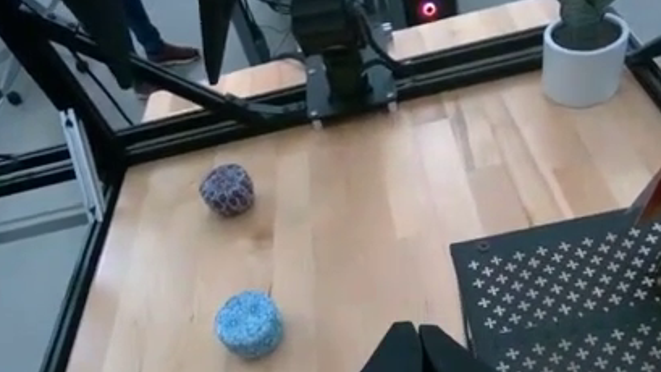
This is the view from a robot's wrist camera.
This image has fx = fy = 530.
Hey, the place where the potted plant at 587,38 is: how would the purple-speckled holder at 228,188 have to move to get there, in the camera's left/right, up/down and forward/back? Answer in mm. right 423, up 172 and back 23
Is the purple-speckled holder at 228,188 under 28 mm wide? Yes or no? No.
